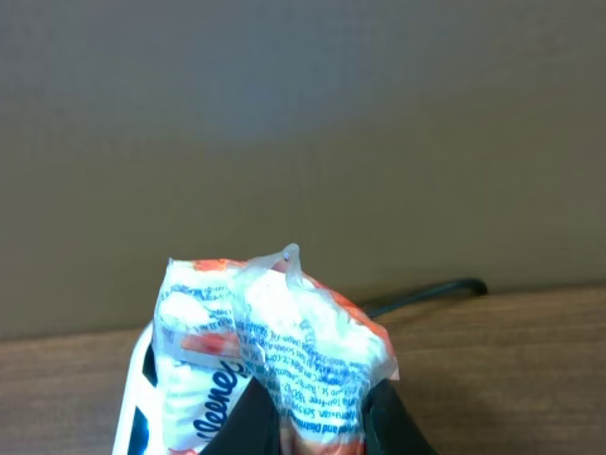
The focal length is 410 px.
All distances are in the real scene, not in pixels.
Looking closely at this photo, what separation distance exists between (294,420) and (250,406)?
12 mm

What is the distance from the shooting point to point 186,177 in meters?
0.20

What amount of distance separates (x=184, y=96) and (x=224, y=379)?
12.3 centimetres

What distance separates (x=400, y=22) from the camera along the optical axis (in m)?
0.15

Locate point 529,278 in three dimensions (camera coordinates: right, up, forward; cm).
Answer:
(13.5, -3.0, 23.5)

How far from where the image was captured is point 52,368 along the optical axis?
26.7 cm

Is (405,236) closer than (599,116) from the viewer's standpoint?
No

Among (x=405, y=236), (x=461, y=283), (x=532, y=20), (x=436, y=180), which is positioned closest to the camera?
(x=532, y=20)

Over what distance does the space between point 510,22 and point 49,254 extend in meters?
0.26

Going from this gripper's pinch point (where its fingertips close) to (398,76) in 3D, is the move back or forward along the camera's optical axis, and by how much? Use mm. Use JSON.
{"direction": "forward", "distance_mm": 69}

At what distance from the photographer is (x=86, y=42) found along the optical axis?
0.531 feet

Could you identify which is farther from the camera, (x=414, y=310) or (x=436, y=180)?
(x=414, y=310)

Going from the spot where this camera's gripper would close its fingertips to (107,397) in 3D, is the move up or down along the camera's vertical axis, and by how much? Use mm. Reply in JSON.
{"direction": "down", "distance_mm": 64}

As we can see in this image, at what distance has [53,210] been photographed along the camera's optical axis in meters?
0.22

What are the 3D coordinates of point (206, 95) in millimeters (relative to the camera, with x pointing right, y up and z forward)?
(-40, 55, 173)

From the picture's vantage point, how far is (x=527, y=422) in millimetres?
187

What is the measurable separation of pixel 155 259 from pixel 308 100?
12.9 cm

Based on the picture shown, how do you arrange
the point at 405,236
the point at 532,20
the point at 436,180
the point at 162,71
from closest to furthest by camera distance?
the point at 532,20 → the point at 162,71 → the point at 436,180 → the point at 405,236

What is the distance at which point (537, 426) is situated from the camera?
185 mm

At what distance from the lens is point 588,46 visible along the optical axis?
0.497 feet

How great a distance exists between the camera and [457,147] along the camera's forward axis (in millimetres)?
182

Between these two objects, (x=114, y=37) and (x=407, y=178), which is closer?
(x=114, y=37)

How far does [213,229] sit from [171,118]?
0.208 feet

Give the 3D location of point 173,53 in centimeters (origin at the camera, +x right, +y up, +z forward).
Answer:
(-5.1, 6.8, 16.3)

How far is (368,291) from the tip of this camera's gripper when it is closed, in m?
0.16

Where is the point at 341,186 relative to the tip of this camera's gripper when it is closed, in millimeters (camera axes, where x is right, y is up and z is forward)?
(14, 54, 104)

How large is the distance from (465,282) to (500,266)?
22 mm
